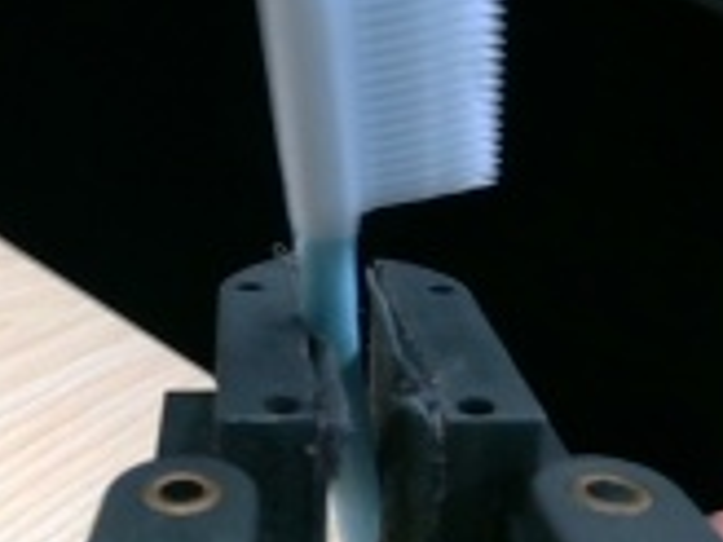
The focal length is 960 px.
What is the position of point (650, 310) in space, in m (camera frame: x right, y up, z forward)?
(0.262, -0.037, 0.910)

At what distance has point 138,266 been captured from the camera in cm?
104.7

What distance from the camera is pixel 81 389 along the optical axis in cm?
46.8

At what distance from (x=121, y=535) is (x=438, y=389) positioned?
0.031 metres

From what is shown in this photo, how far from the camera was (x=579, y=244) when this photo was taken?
91.9 cm

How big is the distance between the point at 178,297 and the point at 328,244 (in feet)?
3.156

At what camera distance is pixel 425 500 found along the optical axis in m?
0.082

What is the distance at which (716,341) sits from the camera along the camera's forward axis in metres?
0.900

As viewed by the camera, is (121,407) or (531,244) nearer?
(121,407)

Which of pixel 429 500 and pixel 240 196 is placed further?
pixel 240 196

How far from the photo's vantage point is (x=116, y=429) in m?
0.454

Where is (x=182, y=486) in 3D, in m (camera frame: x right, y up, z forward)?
(-0.014, -0.017, 0.072)

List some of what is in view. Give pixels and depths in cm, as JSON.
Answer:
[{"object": "toothbrush", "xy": [376, 33], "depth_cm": 9.0}]

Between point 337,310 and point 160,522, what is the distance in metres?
0.037

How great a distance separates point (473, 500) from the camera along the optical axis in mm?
80

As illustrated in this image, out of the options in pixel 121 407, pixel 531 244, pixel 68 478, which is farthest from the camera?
pixel 531 244

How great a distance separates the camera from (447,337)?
0.093 m

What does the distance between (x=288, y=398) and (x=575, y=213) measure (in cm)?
86.1
